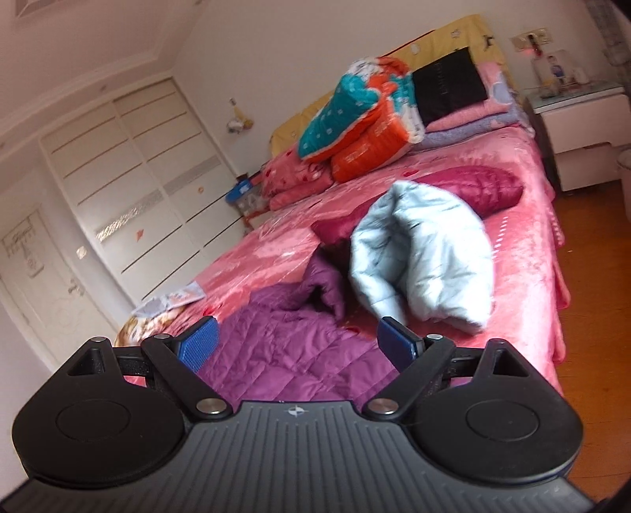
1. Quick one: depth of the dark red jacket at (485, 190)? (in mm) Roughly is fine. Say it as you would aloud.
five hundred seven millimetres
2. I'd like the distance from the camera to the pink bed at (525, 221). (in mm) Roughly is fine. Say it as you would aloud.
four hundred sixty-nine millimetres
3. What distance separates the white wardrobe at (130, 186) from the camera? (in mm) Roughly is fine. Say it as you would aloud.
two thousand three hundred four millimetres
4. depth from camera for pixel (288, 358)
(in mm) Roughly is fine. Say it as you would aloud.
four hundred thirty-nine millimetres
5. How far does the camera sit from pixel (86, 103)? (in mm) Roughly is fine. Say it as you would aloud.
one thousand nine hundred thirty-two millimetres
